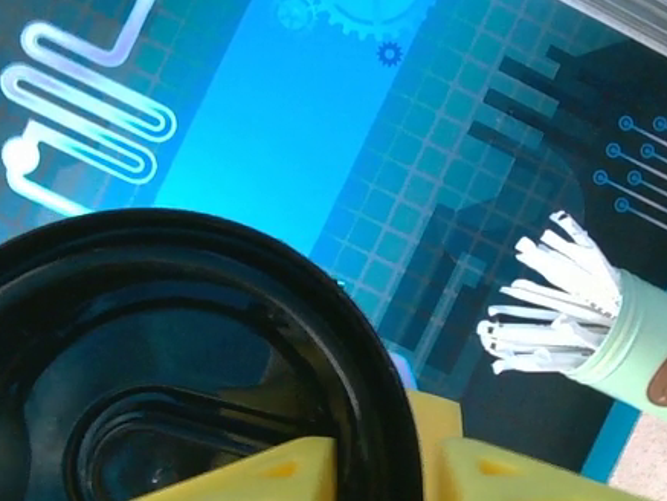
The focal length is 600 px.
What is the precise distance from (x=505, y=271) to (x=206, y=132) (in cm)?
39.1

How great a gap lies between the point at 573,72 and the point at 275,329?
2.333 ft

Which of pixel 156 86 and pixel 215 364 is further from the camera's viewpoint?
pixel 156 86

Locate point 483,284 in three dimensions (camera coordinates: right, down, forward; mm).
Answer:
(180, 41, 709)

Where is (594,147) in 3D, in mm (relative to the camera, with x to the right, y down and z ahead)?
(317, -126, 703)

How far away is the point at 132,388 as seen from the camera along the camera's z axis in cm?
10.5

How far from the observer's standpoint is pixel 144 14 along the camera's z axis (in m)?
0.703

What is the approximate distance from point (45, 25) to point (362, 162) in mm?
397

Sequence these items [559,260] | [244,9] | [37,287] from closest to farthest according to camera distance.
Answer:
[37,287]
[559,260]
[244,9]

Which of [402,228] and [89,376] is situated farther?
[402,228]

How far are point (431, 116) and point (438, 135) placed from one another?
0.024 m

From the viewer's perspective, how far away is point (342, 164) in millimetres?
708

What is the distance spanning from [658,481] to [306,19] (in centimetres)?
62.4

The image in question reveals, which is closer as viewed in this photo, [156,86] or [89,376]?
[89,376]

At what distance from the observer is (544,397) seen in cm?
71.2

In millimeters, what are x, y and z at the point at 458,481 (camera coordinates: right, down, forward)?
(16, 29, 75)

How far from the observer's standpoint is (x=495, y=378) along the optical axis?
712mm

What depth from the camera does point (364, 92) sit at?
0.706 meters

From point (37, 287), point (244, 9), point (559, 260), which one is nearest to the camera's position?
point (37, 287)

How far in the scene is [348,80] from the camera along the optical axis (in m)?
0.705

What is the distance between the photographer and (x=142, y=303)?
0.102m

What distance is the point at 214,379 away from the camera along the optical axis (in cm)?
10.4
